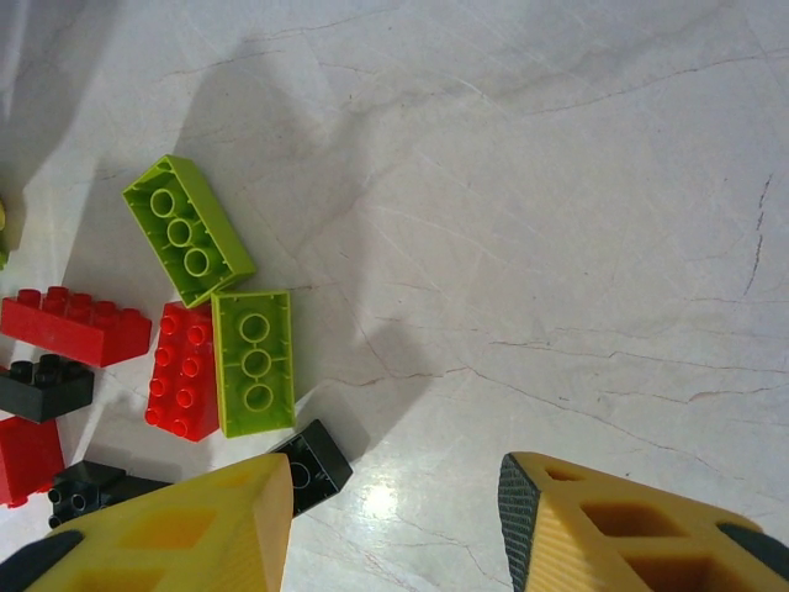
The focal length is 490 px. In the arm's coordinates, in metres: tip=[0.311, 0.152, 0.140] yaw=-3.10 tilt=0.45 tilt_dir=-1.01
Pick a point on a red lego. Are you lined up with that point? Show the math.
Red lego: pixel (89, 332)
Spot straight below the gripper: (461, 355)
Error right in the image ≈ -0.173 m
Error up in the image ≈ 0.010 m
Image right, in the arm's axes = (cos(yaw), sin(yaw)) = (cos(-3.10), sin(-3.10)) = (-0.999, -0.042)
Image up, in the arm's axes = (-sin(yaw), cos(yaw)) = (0.042, -0.999)
Move = error right · image right + error up · image up = -0.173 · (-0.999, -0.042) + 0.010 · (0.042, -0.999) = (0.173, -0.003) m
Target = tip + move = (0.311, 0.152) + (0.173, -0.003) = (0.484, 0.149) m
Distance to move = √(0.173² + (-0.003)²) = 0.173 m
Lined up (within 0.02 m)? 0.173 ≥ 0.02, so no
